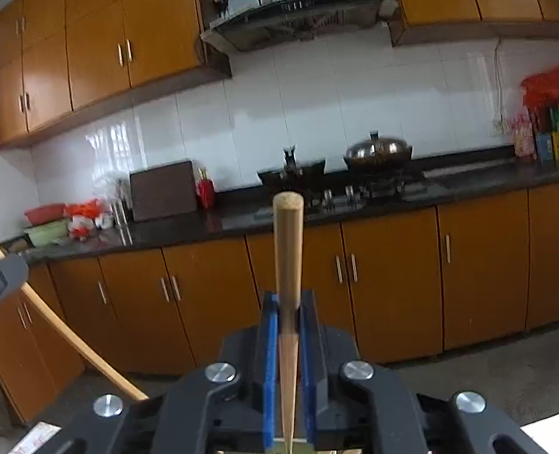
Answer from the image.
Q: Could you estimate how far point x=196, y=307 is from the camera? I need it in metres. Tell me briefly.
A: The camera is separated from point x=196, y=307 by 1.53 m.
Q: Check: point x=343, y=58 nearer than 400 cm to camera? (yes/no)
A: yes
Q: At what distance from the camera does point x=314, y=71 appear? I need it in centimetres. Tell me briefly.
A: Point x=314, y=71 has a depth from the camera of 176 cm.
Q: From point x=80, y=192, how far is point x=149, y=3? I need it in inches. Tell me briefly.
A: Going straight from point x=80, y=192 to point x=149, y=3 covers 52 in.
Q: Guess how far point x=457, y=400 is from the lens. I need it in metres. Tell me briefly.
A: Point x=457, y=400 appears at a camera distance of 0.07 m.
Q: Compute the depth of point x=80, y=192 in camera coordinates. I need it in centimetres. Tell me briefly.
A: Seen from the camera, point x=80, y=192 lies at a depth of 216 cm.
